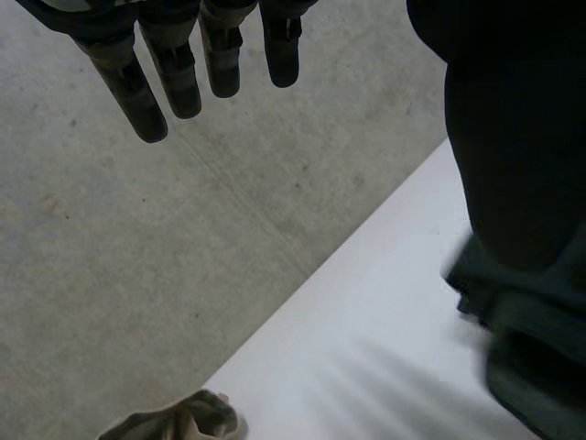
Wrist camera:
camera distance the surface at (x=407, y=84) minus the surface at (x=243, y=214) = 4.6in
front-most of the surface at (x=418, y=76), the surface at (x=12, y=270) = The surface at (x=12, y=270)
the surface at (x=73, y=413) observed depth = 23.4in
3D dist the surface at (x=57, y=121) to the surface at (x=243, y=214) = 13.7in
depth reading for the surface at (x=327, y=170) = 29.1in
